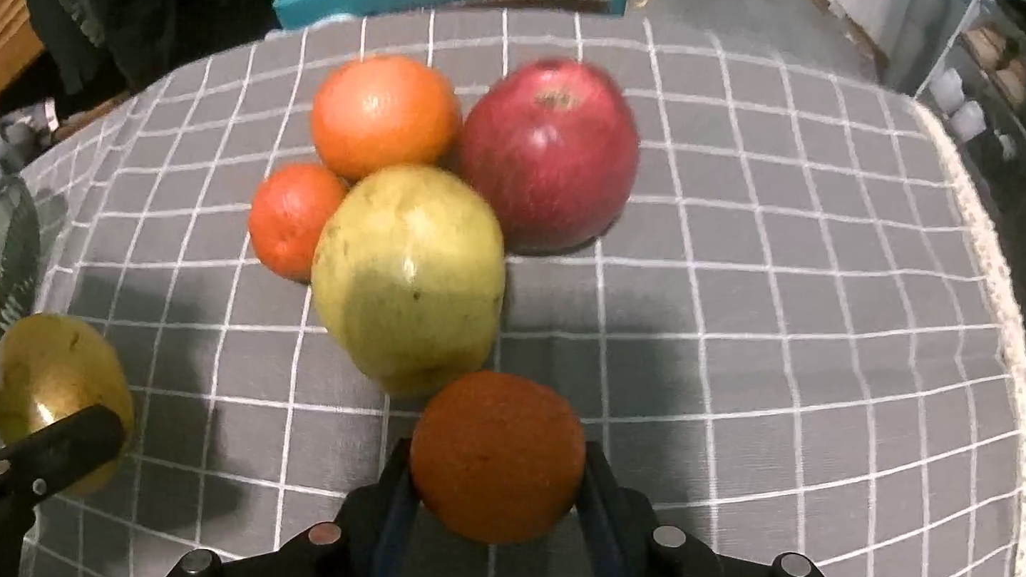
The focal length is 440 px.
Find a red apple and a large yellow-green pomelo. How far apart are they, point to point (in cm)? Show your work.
Red apple: at (549, 147), depth ≈ 13.0 cm
Large yellow-green pomelo: at (410, 253), depth ≈ 11.4 cm
Difference in the image plane ≈ 5.5 cm
Depth difference = 13.0 − 11.4 = 1.6 cm
Total distance = √(difference in the image plane² + depth difference²) = √(5.5² + 1.6²) = 5.7 cm
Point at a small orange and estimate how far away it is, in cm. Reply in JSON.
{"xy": [295, 202], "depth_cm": 14.3}
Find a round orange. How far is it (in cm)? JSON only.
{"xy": [382, 111], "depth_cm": 13.9}
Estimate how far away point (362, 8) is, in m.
0.311
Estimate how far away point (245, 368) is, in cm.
16.5
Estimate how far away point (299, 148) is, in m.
0.198
